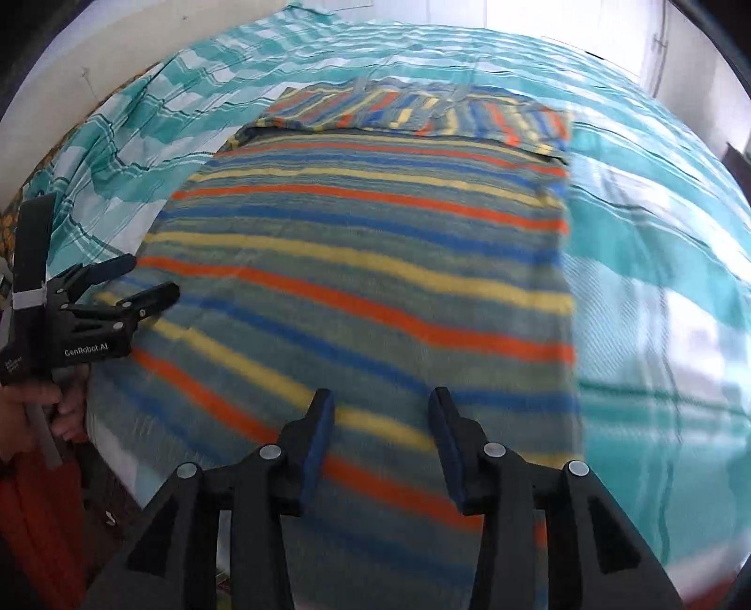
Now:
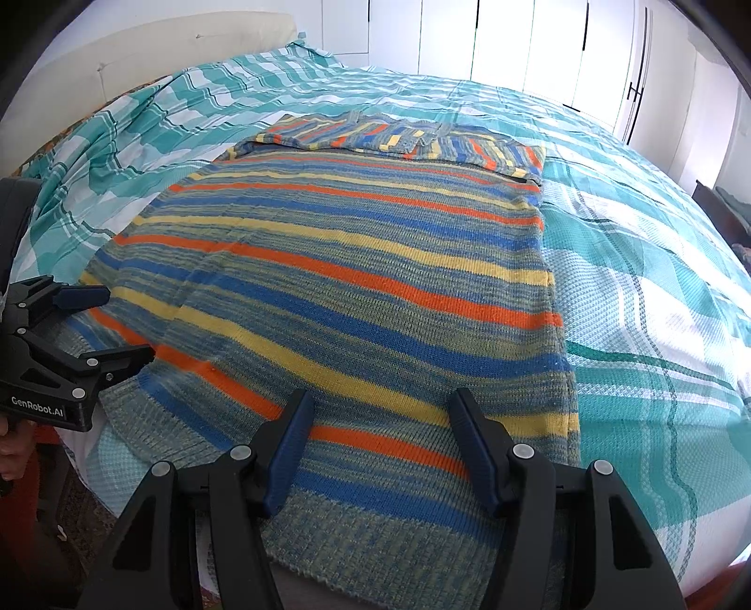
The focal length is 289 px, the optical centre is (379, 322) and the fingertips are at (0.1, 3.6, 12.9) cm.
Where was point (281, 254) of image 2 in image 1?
[290, 279]
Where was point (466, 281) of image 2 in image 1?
[482, 308]
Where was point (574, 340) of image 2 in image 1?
[589, 375]
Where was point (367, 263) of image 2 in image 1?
[377, 290]
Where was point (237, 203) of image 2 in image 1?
[240, 214]
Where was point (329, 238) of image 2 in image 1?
[338, 259]
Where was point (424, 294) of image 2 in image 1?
[435, 330]
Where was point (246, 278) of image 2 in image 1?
[255, 309]
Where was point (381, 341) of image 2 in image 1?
[391, 383]
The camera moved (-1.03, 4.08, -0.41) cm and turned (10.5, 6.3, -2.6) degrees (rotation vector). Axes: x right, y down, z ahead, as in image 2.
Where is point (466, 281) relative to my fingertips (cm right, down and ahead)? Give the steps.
Match in image 1: (482, 308)
Lens distortion: small
With the camera's turn undone = (482, 308) rotated by (-10.5, -6.3, 2.6) degrees = (447, 365)
Parallax in y = 365 − 281 = 84 px
Pixels from centre = 365 − 322 = 43 px
Depth = (focal length × move down − pixels from centre × move ahead) ÷ parallax = (289 × 4.08 − 43 × (-0.41)) ÷ 84 = (1179.12 − (-17.63)) ÷ 84 = 1196.75 ÷ 84 = 14.2 cm
Right of the camera ≈ 4.5 cm
Down from the camera ≈ -2.1 cm
Offset = (right, down, depth) − fingertips = (4.5, -2.1, 14.2) − (0.1, 3.6, 12.9) = (4.4, -5.7, 1.3) cm
Is that point where the fingertips would close? no
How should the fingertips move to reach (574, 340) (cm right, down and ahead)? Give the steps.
Match in image 1: (589, 375)
Lens distortion: too large to triangulate
Estimated depth ≈ 11.3 cm
Right of the camera ≈ 9.1 cm
Down from the camera ≈ 0.9 cm
Offset = (right, down, depth) − fingertips = (9.1, 0.9, 11.3) − (0.1, 3.6, 12.9) = (9.0, -2.7, -1.6) cm
Is that point where the fingertips would close? no
